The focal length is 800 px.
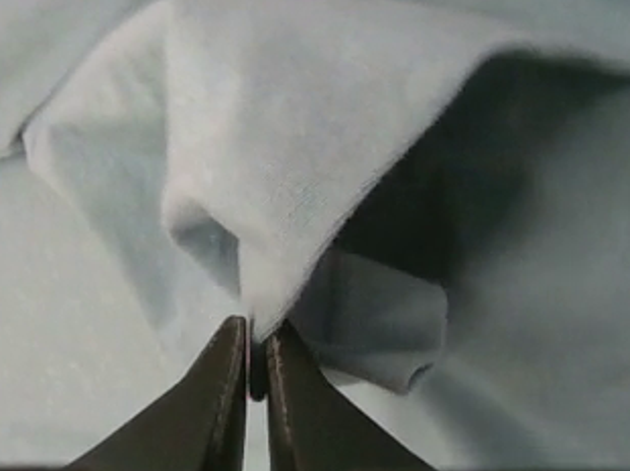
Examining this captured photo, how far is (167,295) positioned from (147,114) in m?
0.069

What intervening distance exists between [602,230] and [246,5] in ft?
0.294

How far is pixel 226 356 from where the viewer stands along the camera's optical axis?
120 millimetres

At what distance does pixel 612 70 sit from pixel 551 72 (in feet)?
0.042

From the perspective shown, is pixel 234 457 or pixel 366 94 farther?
pixel 366 94

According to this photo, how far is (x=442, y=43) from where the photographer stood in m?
0.147

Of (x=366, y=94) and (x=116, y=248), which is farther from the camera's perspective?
(x=116, y=248)

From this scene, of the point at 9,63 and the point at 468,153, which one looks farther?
the point at 9,63

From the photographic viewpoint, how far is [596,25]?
0.553ft

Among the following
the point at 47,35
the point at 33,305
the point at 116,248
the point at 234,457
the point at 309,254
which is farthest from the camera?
the point at 33,305

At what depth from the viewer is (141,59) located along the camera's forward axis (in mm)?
197

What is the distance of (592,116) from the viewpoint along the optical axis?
17.2 cm

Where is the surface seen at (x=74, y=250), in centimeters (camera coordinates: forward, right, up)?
(29.0, -8.9, -0.6)

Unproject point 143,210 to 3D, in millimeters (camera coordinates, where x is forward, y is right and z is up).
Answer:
(241, -53, 8)

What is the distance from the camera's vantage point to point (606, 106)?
0.558ft

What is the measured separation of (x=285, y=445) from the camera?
0.286 feet

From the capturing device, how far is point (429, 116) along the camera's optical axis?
14.2 centimetres

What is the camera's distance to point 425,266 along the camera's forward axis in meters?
0.202

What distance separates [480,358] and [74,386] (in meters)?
0.173

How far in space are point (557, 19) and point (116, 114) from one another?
0.380 ft

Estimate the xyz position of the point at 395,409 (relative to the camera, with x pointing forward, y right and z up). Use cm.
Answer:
(21.4, 2.1, -4.6)

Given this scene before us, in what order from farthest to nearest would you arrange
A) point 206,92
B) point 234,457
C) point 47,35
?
1. point 47,35
2. point 206,92
3. point 234,457

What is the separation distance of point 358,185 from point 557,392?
0.080 metres
